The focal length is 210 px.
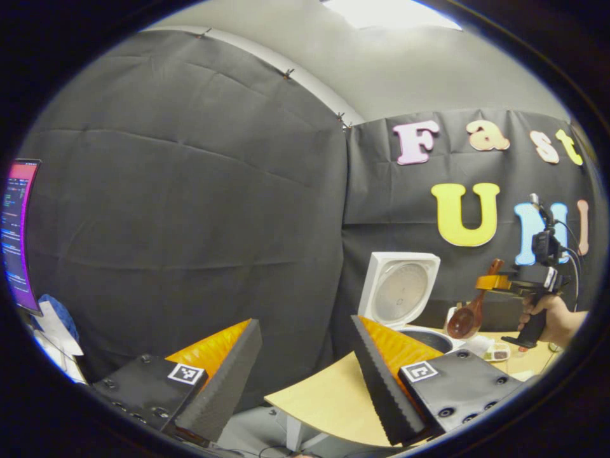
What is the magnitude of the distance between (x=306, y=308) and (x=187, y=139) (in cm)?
99.6

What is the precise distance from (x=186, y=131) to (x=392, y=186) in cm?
106.0

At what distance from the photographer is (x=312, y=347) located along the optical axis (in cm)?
100.7

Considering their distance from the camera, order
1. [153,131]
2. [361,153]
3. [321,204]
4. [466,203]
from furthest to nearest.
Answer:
[361,153] > [321,204] > [466,203] > [153,131]

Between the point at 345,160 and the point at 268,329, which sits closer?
the point at 268,329

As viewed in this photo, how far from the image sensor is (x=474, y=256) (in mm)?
692

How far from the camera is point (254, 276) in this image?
0.75 m

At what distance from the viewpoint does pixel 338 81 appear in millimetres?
2069

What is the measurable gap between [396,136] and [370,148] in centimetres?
20.8

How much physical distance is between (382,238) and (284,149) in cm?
73.1

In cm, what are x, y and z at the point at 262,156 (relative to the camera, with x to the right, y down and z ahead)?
(-17.2, -33.4, 76.7)

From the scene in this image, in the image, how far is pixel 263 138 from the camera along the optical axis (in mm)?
765

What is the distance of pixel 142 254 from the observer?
42.2 cm

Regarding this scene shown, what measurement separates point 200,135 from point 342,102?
273.1 centimetres

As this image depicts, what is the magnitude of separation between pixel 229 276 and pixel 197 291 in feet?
0.45

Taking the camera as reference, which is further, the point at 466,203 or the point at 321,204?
the point at 321,204

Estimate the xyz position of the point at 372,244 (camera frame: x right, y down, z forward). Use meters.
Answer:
(0.379, 0.098, 1.088)

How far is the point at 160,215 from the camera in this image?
46.5cm

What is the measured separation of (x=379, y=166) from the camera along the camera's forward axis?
3.841 feet

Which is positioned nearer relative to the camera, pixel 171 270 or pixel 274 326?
pixel 171 270

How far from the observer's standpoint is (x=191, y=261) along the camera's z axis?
0.55m

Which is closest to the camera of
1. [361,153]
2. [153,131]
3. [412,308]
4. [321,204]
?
[153,131]

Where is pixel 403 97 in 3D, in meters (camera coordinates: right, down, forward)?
(1.348, -2.060, 1.973)
